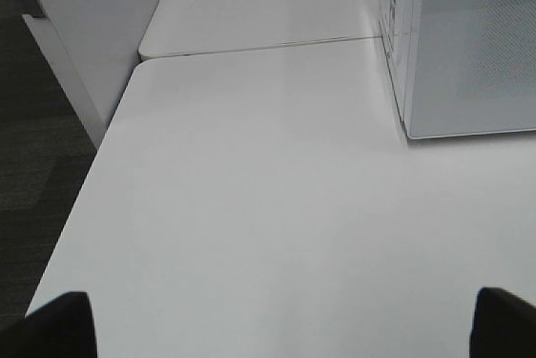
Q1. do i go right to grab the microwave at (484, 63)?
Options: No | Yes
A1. Yes

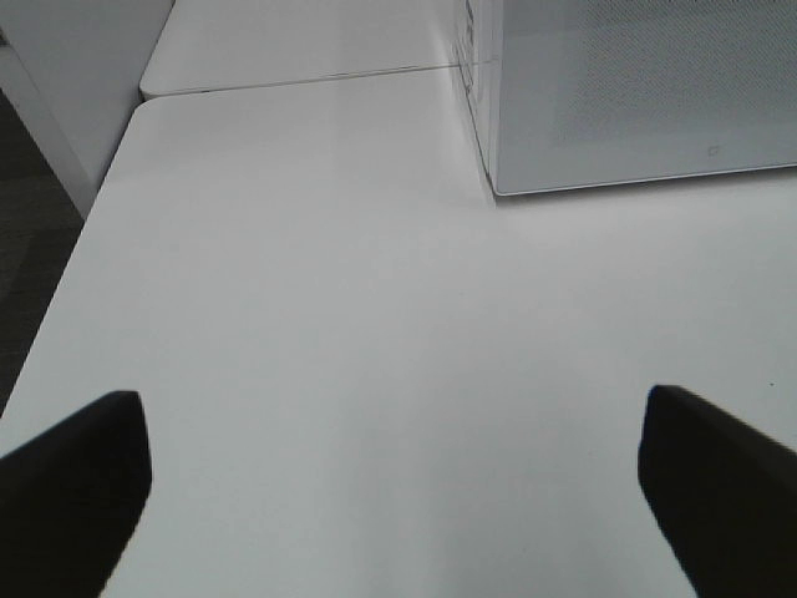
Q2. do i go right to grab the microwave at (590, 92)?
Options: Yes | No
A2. Yes

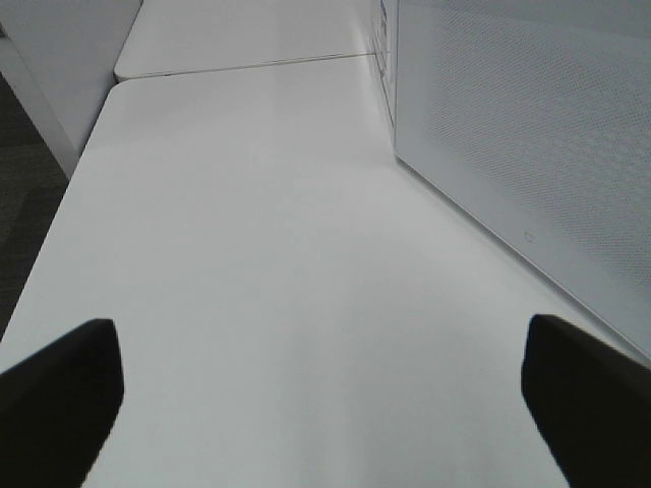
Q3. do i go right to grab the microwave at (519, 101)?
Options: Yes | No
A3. Yes

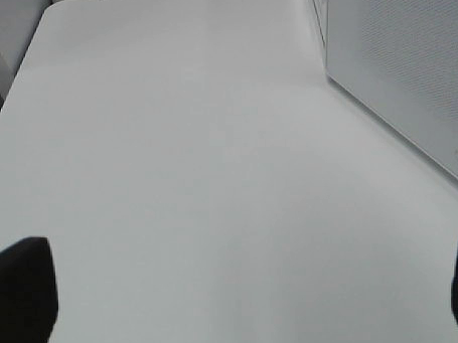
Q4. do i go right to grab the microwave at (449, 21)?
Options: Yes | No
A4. Yes

